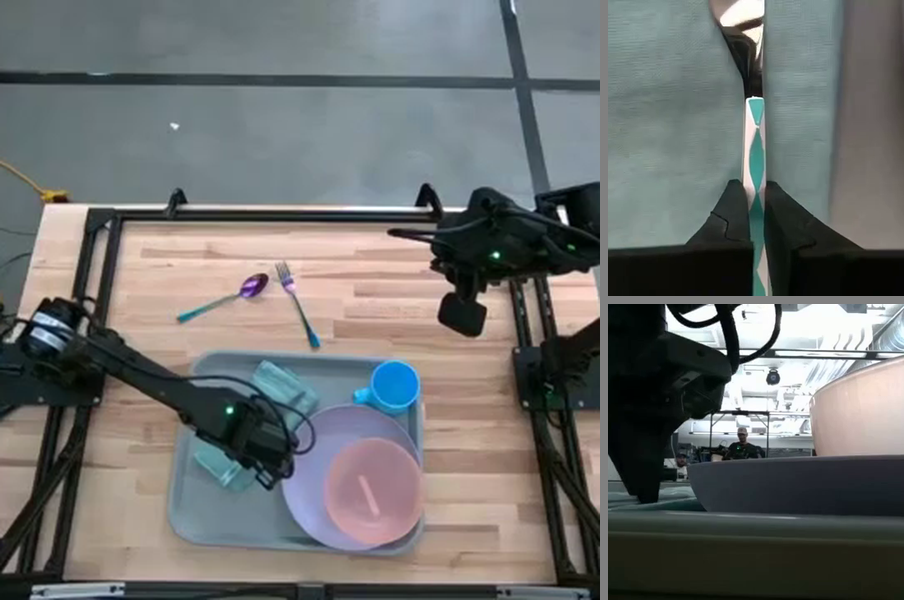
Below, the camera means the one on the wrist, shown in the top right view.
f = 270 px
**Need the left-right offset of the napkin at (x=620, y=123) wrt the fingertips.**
Left: 51 millimeters

